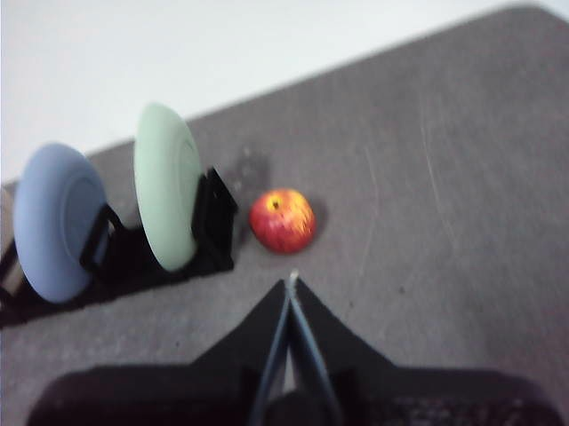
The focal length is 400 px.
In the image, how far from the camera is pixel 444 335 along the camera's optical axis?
358 millimetres

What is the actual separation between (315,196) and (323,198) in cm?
1.2

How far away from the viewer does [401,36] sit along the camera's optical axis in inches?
28.73

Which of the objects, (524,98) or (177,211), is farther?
(524,98)

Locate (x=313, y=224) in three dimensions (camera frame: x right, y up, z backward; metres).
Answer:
(0.025, -0.015, -0.461)

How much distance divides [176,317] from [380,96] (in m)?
0.45

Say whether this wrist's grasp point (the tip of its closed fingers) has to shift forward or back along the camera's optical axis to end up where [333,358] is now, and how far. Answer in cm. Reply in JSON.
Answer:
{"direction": "back", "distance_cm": 5.2}

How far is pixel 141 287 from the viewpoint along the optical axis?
0.52 metres

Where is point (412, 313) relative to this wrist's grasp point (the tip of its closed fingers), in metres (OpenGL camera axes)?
(0.115, -0.071, -0.247)

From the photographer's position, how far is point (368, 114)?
0.62 meters

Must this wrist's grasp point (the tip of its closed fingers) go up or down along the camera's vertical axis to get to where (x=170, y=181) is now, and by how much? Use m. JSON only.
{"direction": "up", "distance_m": 0.056}

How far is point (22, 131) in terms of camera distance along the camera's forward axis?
2.693 ft

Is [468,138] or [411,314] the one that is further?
[468,138]

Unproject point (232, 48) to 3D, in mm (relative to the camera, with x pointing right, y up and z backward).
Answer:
(-107, 296, -727)

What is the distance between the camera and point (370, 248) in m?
0.45

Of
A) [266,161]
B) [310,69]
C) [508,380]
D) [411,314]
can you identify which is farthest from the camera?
[310,69]

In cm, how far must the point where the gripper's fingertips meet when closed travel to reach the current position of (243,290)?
34.6

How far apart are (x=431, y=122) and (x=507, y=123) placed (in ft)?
0.30

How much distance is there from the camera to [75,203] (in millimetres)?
488

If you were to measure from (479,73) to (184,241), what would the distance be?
0.49 metres

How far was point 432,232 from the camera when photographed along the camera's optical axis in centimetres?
43.6

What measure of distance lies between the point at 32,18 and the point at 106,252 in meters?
0.45

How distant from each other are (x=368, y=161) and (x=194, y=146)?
0.762 ft

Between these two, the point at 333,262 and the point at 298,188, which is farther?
the point at 298,188

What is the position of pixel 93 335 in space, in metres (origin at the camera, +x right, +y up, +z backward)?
(-0.245, -0.153, -0.498)

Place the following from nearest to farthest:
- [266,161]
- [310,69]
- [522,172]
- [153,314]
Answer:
[522,172] < [153,314] < [266,161] < [310,69]

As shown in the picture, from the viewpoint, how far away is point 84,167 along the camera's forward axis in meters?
0.52
